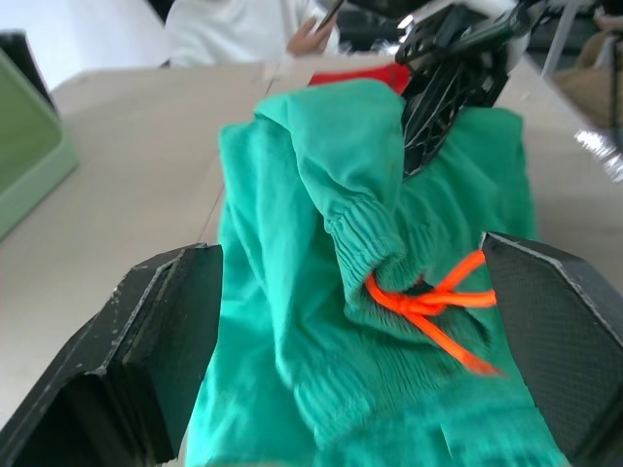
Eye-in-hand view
- the spot at column 208, row 277 z-depth: 9 cm.
- front-most of the person at column 254, row 30, the spot at column 146, row 452: The spot at column 146, row 452.
- distance camera to the spot at column 45, row 108: 38 cm.
- distant one of the spot at column 219, row 277, the spot at column 6, row 327: The spot at column 6, row 327.
- depth to the spot at column 544, row 356: 7 cm.
